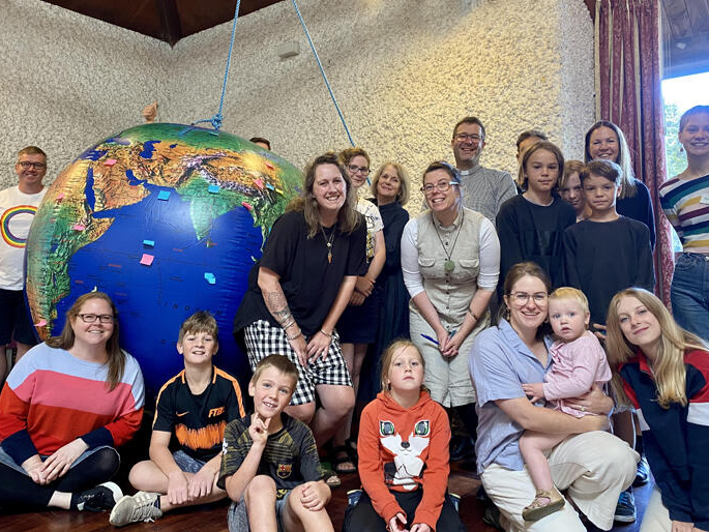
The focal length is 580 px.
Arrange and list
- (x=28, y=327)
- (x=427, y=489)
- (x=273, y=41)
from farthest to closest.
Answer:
(x=273, y=41), (x=28, y=327), (x=427, y=489)

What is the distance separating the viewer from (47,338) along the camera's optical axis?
248cm

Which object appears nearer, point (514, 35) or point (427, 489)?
point (427, 489)

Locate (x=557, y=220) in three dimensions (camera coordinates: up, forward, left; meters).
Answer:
(0.19, 2.45, -0.86)

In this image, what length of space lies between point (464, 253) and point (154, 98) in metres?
4.82

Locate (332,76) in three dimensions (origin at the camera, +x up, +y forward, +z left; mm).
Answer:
(1615, 4963, 183)

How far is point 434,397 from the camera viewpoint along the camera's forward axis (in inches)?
93.8

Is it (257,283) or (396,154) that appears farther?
(396,154)

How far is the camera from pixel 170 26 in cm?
611

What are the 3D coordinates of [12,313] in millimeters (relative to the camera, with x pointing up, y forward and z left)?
(-286, 3600, 2075)

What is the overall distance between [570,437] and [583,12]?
122 inches

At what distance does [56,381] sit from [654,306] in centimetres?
218

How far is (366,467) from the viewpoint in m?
1.78

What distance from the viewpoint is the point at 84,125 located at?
18.4 feet

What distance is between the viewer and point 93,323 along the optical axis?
88.6 inches

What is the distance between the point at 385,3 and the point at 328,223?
2941 mm

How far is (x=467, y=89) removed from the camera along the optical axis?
411cm

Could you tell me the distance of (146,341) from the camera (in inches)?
93.1

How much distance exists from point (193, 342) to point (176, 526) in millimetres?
640

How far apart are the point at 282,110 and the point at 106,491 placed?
395 centimetres

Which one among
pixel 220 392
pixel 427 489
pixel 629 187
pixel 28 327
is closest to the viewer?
pixel 427 489

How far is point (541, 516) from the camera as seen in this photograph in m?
1.76
